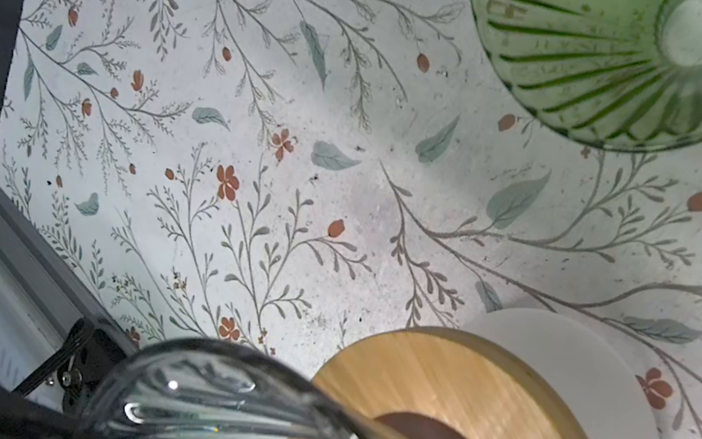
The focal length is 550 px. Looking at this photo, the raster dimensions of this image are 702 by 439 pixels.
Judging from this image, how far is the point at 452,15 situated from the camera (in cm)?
24.8

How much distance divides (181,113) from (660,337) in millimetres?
292

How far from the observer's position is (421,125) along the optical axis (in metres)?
0.256

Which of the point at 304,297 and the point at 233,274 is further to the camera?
the point at 233,274

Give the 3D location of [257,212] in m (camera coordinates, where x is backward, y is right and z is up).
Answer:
(-0.322, -0.046, 0.001)

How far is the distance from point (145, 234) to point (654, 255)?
1.013 feet

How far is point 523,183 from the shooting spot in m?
0.221

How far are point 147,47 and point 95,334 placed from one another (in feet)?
0.576

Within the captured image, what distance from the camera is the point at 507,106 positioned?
228 mm

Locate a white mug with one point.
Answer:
(613, 392)

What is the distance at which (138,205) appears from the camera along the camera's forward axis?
39.3 centimetres

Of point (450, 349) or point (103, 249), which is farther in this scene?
point (103, 249)

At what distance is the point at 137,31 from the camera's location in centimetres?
39.5

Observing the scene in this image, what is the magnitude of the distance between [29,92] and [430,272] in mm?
358

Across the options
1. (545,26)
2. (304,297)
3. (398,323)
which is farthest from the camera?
(304,297)

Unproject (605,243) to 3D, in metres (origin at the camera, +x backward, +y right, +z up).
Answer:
(-0.196, 0.096, -0.008)

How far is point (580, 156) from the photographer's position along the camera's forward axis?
206 mm

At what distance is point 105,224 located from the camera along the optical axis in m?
0.416
